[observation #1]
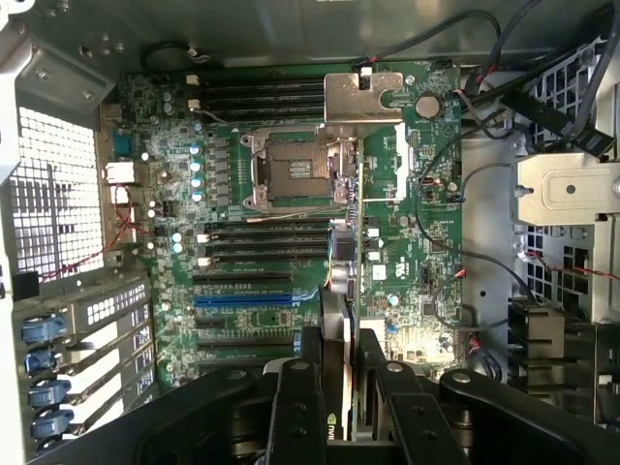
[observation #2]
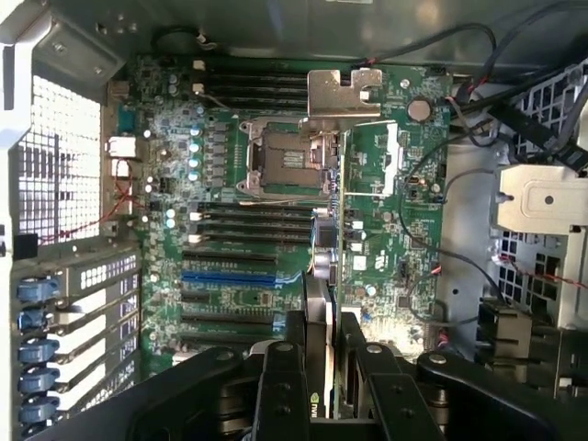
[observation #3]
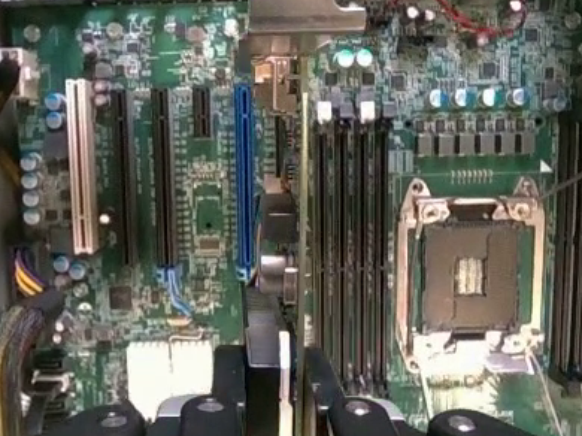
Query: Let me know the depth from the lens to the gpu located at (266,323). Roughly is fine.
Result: 148 mm
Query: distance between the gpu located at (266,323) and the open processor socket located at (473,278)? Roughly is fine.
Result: 196 mm
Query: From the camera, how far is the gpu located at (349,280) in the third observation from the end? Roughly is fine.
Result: 148 mm
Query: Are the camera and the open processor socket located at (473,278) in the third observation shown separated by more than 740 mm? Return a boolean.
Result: false
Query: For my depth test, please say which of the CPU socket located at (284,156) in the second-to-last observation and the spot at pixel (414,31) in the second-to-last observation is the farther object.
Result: the CPU socket located at (284,156) in the second-to-last observation
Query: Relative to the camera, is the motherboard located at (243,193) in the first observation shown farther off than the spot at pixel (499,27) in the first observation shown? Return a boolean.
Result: true
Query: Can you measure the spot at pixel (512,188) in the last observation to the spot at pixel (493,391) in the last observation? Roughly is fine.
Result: 109 mm
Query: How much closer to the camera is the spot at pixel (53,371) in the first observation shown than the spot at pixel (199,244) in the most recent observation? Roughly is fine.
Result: 61 mm
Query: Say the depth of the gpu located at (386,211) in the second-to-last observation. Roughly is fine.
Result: 338 mm
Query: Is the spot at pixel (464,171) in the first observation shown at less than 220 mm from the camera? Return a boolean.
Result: false
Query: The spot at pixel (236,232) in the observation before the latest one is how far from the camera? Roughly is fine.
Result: 343 mm
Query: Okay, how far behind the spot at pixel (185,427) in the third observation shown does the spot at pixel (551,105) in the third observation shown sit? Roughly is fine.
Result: 205 mm
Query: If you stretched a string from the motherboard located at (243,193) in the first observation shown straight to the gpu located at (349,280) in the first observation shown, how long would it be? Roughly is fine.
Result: 215 mm
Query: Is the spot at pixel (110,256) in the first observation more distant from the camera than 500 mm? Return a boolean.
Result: false
